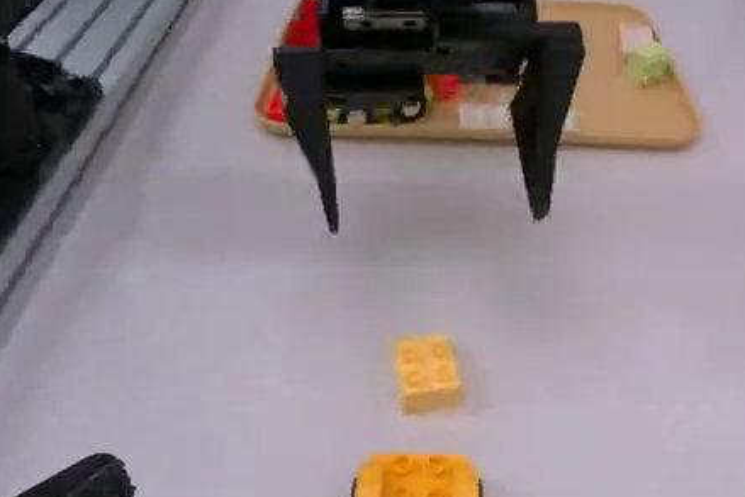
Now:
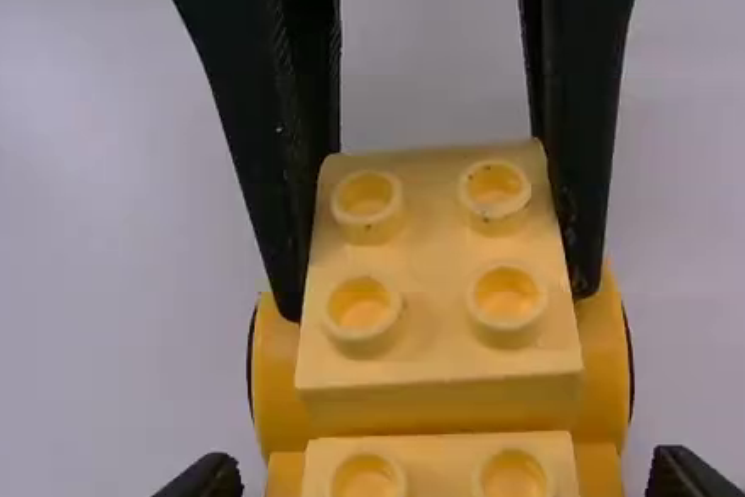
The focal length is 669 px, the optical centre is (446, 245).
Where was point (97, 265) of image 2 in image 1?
[267, 438]
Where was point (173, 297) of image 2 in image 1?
[301, 456]
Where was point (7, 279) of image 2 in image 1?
[228, 442]
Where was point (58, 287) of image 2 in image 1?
[251, 448]
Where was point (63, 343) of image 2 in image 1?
[258, 474]
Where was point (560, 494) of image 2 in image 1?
out of view
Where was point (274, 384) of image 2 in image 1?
out of view
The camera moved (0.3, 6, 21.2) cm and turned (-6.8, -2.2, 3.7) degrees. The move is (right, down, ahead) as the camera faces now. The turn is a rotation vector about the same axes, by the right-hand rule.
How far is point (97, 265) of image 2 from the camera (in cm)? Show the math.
In image 1: (267, 438)
Lens distortion: small
Corrected for the turn = (267, 438) rotated by (6.8, 2.2, -3.7) degrees = (309, 363)
Shift in x = 309 - 97 = 212 px
Pixels from centre = 309 - 446 = -137 px
Depth = (focal length × move right - pixels from centre × move ahead) / shift = (669 × 0.3 - (-137) × 21.2) / 212 = (200.7 - (-2904.4)) / 212 = 3105.1 / 212 = 14.6 cm
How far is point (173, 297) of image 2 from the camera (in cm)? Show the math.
In image 1: (301, 456)
Lens distortion: small
Corrected for the turn = (301, 456) rotated by (6.8, 2.2, -3.7) degrees = (342, 378)
Shift in x = 342 - 173 = 169 px
Pixels from centre = 342 - 446 = -104 px
Depth = (focal length × move right - pixels from centre × move ahead) / shift = (669 × 0.3 - (-104) × 21.2) / 169 = (200.7 - (-2204.8)) / 169 = 2405.5 / 169 = 14.2 cm
